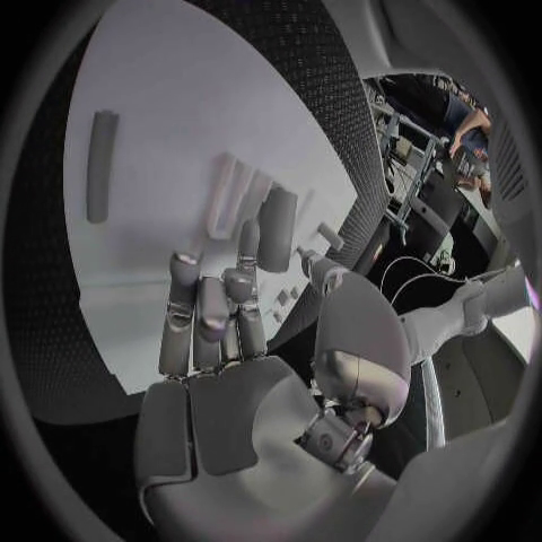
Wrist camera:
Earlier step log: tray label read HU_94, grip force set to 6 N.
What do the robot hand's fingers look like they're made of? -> Metal and grey plastic
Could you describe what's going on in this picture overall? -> A grey robotic hand with jointed fingers reaches over a white surface with a few bar-shaped and smaller pieces on it. A dark textured border surrounds the surface. Off to the right, there is a cluttered room with equipment, cables and at least one person.
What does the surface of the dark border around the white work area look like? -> It is dark with a fine, repeating woven-looking texture.
How much more remote from the camera is the spot at [293, 181] than the spot at [227, 177] in centimetres? Digits only. -> 4.9
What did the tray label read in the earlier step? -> HU_94
